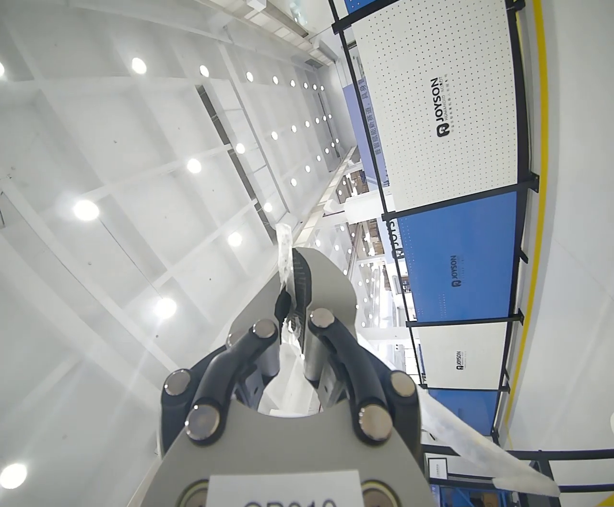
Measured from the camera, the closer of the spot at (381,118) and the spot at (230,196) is the spot at (381,118).
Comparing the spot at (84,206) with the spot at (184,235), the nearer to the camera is the spot at (84,206).
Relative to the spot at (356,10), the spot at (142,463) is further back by 6.1 ft.
